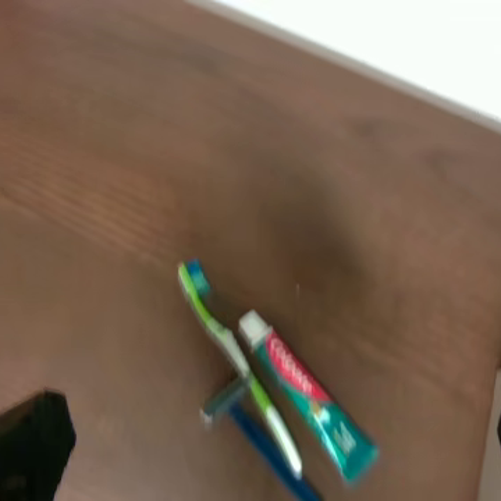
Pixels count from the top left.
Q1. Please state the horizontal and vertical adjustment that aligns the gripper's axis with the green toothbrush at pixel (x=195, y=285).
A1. 6.6 centimeters to the left, 11.9 centimeters down

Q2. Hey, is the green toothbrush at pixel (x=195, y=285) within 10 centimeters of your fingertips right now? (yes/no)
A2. no

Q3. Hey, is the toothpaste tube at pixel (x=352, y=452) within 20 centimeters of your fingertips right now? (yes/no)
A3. no

